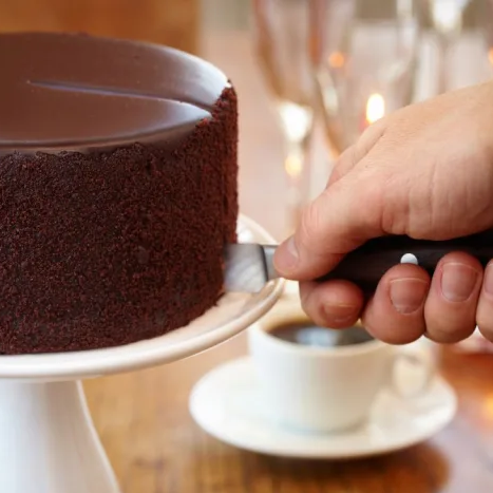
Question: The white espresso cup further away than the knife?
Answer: yes

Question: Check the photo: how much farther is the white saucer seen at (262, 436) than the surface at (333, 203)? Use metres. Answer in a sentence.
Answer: It's 0.155 m deeper.

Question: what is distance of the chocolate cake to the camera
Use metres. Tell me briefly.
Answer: Estimated at 0.694 m.

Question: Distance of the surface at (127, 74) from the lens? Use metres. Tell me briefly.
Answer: 0.768 m from the camera.

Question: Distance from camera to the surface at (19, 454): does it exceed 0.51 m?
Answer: yes

